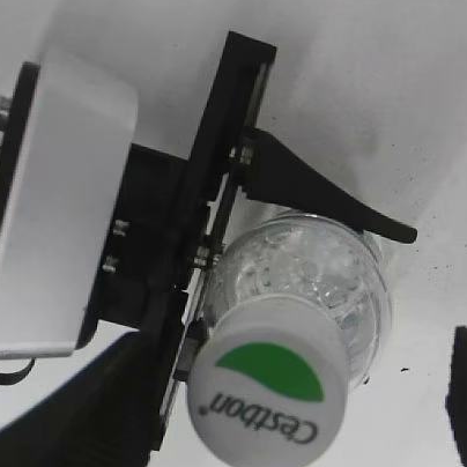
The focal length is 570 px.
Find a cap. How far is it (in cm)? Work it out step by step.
Location: (267, 388)
Endpoints: (190, 374), (346, 394)
Apparent size = √((346 − 190)² + (394 − 374)²) = 157 px
Real size ≈ 3.0 cm
Distance from the camera = focal length × real size ÷ apparent size = 570 × 3.0 ÷ 157 = 10.9 cm
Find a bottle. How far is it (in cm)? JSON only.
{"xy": [298, 311], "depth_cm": 11.6}
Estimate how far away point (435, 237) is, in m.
0.28
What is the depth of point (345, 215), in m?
0.21
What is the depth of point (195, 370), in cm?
11.0
